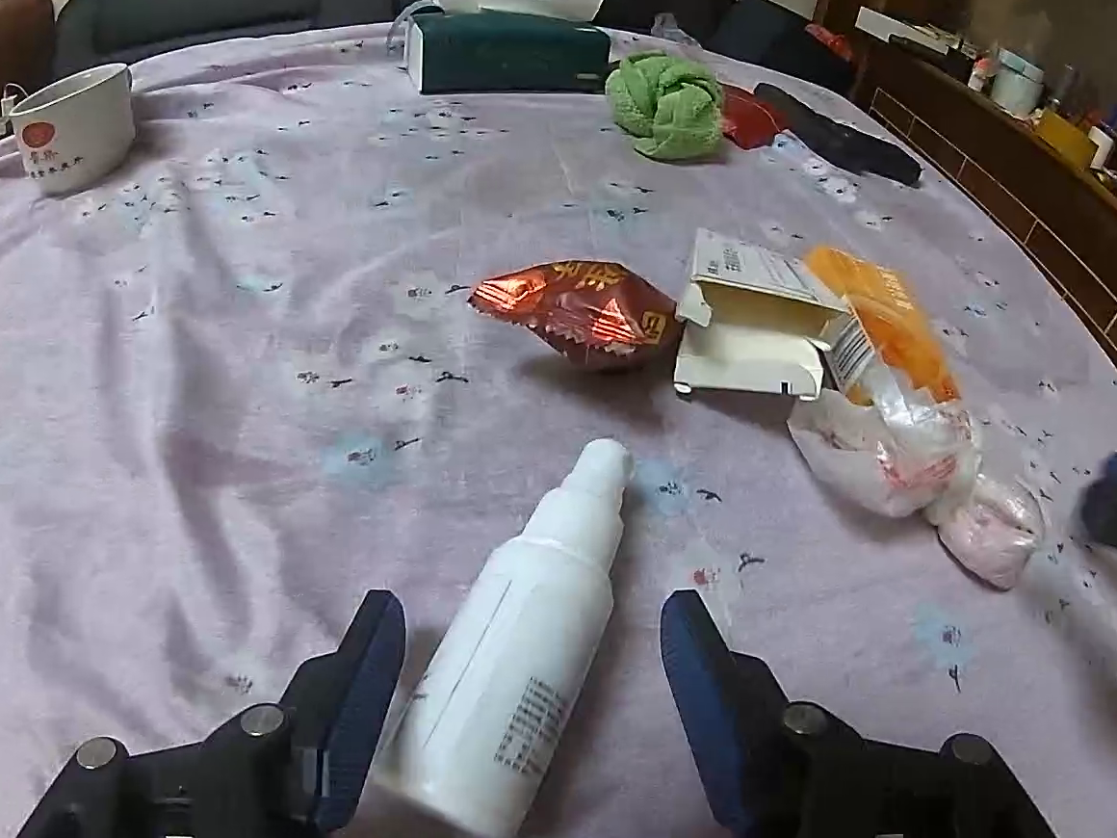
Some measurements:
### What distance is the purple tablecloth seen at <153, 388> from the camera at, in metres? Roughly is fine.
0.16 metres from the camera.

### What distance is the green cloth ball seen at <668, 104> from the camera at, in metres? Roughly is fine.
0.31 metres from the camera.

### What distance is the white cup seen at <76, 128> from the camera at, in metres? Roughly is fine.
0.23 metres from the camera.

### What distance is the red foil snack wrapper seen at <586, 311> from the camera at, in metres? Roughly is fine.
0.16 metres from the camera.

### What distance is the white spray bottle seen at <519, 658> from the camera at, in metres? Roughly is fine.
0.10 metres from the camera.

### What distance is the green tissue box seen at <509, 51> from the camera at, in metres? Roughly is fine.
0.36 metres from the camera.

